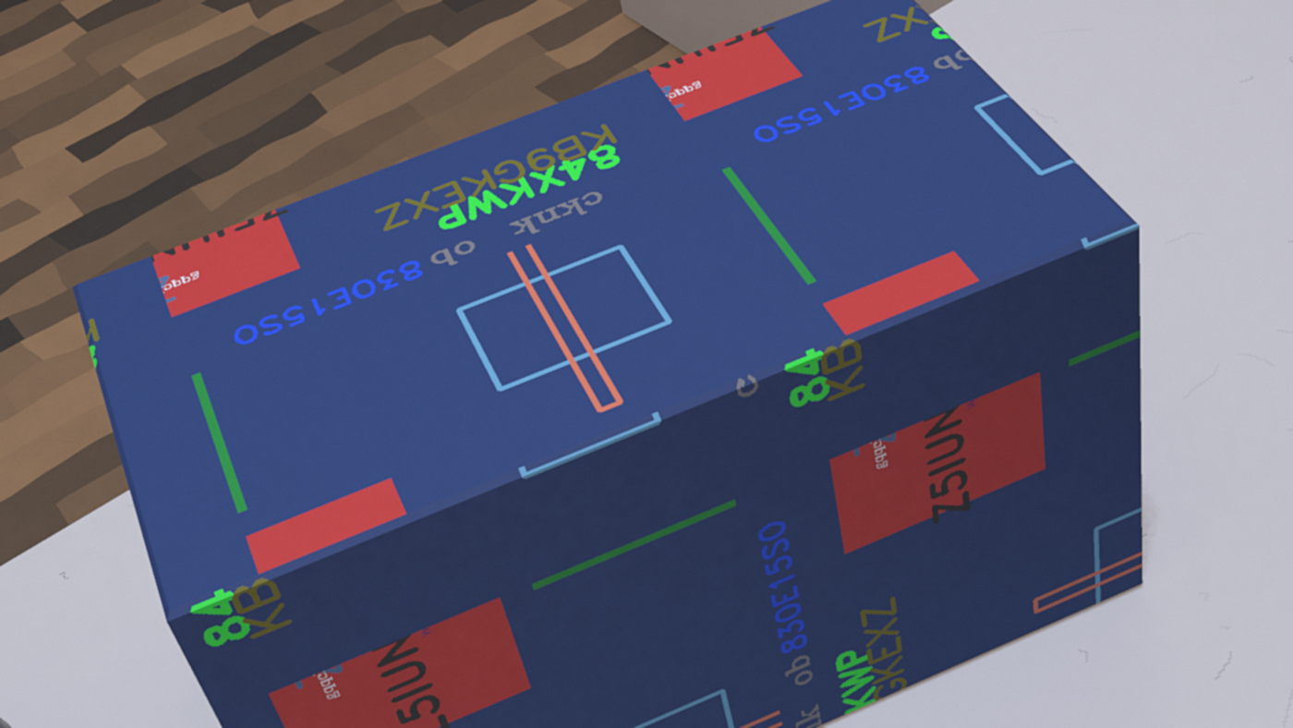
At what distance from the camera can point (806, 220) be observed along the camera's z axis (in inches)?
10.40

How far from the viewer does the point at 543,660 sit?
0.261 m

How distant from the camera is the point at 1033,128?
0.270 meters

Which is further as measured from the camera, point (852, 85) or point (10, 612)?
point (10, 612)

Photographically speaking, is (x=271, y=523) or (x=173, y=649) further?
(x=173, y=649)

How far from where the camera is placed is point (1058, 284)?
0.835ft

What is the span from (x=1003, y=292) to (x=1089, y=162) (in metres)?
0.131

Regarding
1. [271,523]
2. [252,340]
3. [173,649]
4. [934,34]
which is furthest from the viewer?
[173,649]

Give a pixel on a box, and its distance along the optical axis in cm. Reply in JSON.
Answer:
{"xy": [645, 402], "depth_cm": 24.4}

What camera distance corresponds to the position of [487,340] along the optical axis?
25.8 cm

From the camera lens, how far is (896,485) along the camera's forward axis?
10.47 inches

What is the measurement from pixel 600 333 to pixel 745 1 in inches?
52.71

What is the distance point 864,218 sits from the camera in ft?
0.861

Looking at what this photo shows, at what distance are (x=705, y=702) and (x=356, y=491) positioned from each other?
0.065 m

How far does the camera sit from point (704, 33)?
5.410 ft

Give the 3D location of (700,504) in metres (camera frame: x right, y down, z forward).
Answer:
(0.007, 0.018, 0.254)

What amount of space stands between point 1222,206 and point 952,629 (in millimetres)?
112

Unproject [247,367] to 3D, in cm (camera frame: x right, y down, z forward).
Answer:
(-5.2, 0.0, 26.2)
